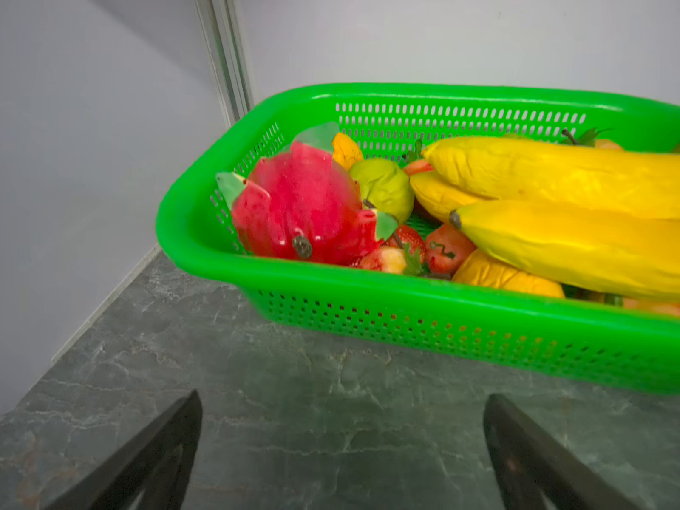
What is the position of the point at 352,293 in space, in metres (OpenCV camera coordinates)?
(0.006, 0.016, 0.125)

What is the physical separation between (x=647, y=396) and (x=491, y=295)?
0.163 m

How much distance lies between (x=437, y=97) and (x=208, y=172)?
9.13 inches

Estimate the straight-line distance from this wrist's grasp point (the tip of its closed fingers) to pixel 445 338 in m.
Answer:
0.099

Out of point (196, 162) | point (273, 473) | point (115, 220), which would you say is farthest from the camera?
point (115, 220)

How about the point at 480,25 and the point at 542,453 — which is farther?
the point at 480,25

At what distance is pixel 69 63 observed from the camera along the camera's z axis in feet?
0.728

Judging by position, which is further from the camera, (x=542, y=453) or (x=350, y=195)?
(x=350, y=195)

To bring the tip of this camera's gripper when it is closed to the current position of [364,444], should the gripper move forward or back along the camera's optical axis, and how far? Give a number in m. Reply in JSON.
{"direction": "forward", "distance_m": 0.076}

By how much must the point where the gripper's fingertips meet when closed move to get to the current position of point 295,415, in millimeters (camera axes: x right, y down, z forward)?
(-26, 45, 87)

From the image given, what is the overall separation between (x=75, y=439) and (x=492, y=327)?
0.805 feet

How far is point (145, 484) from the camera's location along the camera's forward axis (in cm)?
7.2

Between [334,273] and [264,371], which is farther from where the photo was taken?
[264,371]

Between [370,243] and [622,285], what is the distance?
0.131m

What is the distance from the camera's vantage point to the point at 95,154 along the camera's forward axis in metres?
0.249

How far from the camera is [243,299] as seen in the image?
242mm

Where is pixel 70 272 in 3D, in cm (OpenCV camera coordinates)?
(-23.0, 1.4, 23.9)

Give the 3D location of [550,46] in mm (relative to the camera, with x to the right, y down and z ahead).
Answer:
(235, -218, 322)

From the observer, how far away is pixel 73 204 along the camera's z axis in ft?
0.773

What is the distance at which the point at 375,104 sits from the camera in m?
0.304

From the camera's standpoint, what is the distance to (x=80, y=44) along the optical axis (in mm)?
228

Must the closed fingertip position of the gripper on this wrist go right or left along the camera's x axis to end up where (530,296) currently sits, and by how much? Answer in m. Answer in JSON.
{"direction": "right", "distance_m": 0.079}

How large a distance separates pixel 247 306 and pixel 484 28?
1.246ft

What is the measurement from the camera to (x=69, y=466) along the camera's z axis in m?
0.165

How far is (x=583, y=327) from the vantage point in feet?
0.366

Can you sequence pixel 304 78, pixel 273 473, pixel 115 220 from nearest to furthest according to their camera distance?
pixel 273 473 < pixel 115 220 < pixel 304 78

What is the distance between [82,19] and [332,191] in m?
0.257
